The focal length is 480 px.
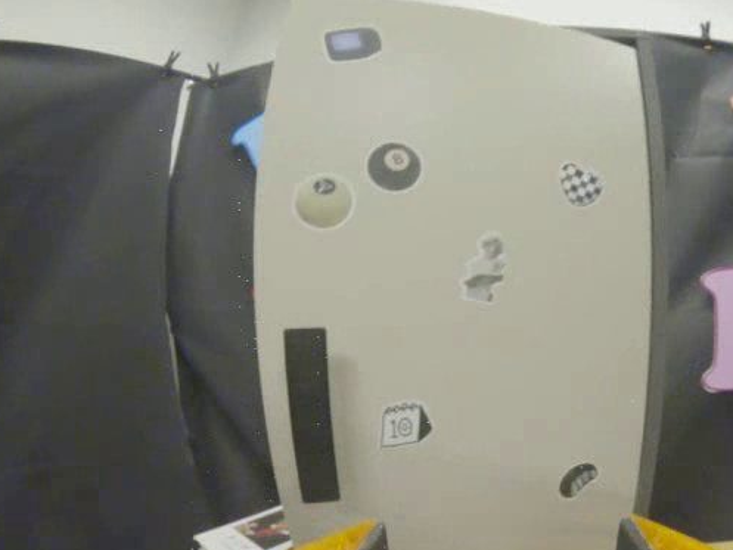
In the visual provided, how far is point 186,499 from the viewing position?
1.122 metres

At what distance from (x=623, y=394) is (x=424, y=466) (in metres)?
0.209

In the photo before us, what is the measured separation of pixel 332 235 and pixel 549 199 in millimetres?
185

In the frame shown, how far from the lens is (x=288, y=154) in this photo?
347 millimetres

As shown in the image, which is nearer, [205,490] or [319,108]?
[319,108]

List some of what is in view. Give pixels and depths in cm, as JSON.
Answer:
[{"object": "dark vertical handle strip", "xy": [311, 413], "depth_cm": 34.2}, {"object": "small booklet", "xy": [245, 538], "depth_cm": 74.9}, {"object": "tall pale grey shoe cabinet", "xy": [454, 322], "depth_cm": 36.8}]

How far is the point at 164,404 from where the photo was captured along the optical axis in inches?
45.69

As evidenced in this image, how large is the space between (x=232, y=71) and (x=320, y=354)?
4.477 ft

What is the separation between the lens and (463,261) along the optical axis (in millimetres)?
371

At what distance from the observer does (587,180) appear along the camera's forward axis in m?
0.396

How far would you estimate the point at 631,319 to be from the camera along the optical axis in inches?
15.79

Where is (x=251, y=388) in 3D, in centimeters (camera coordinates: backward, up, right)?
(-112.4, -29.9, -28.8)

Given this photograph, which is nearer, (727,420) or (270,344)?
(270,344)

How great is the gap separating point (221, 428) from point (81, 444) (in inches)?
15.26

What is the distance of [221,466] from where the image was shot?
1152mm

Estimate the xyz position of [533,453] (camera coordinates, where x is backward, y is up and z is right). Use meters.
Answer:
(-0.375, -0.178, 0.142)

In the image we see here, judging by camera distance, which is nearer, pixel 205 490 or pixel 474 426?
pixel 474 426

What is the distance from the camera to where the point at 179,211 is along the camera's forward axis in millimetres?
1275
